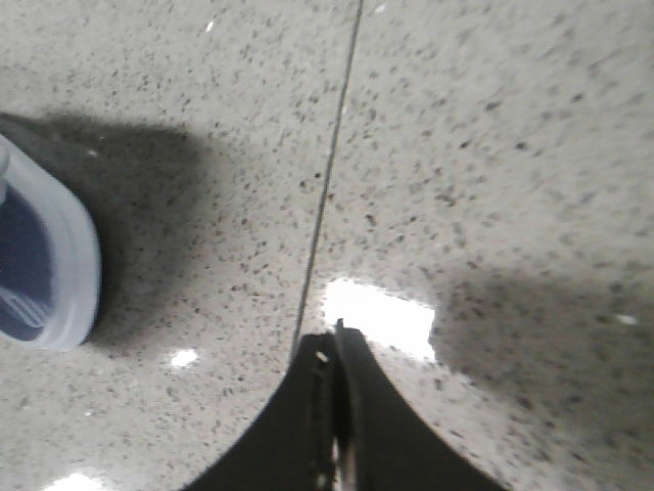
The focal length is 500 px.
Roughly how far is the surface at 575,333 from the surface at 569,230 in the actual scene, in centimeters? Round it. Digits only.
3
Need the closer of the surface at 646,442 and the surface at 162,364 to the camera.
surface at 646,442
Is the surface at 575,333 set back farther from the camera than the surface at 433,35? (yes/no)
No
